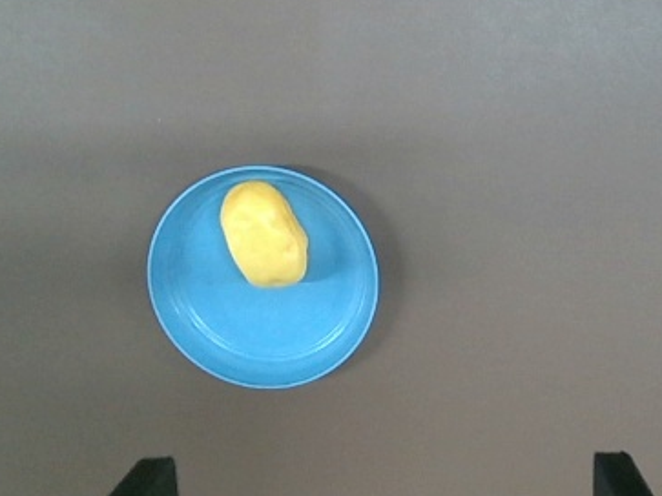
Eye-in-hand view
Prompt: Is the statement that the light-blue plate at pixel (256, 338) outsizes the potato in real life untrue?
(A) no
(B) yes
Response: A

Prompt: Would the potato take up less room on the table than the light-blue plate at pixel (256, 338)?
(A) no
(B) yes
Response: B

